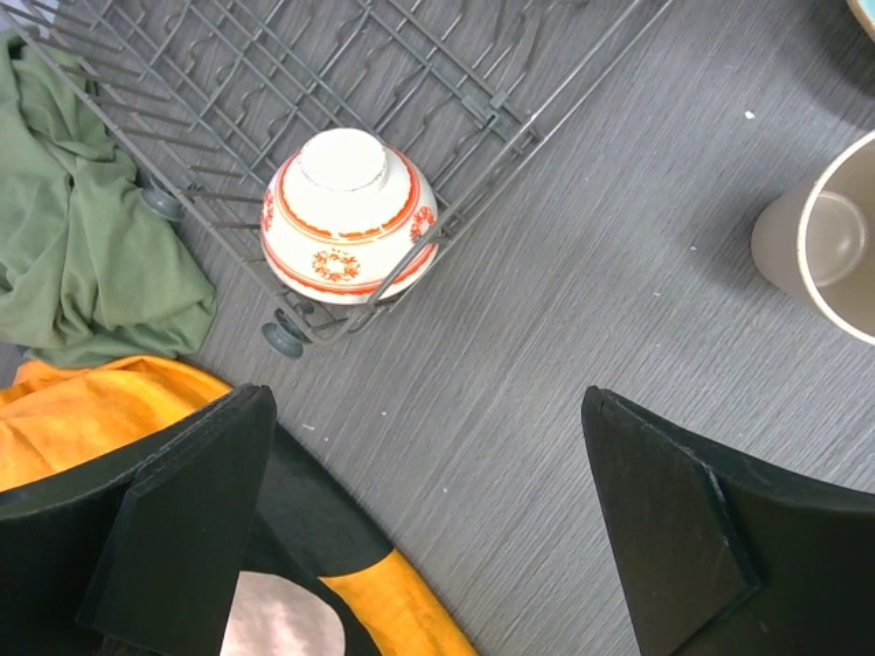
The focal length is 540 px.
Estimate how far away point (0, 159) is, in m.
0.41
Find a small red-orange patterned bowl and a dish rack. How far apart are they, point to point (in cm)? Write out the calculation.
Small red-orange patterned bowl: at (347, 208), depth ≈ 29.1 cm
Dish rack: at (213, 88), depth ≈ 40.6 cm
Gap across the image ≈ 17.0 cm
Depth gap = 40.6 − 29.1 = 11.5 cm
Distance = √(gap across the image² + depth gap²) = √(17.0² + 11.5²) = 20.5 cm
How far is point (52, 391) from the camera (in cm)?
40.7
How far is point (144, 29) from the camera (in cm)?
41.4
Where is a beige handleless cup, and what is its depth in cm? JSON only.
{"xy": [837, 252], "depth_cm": 30.6}
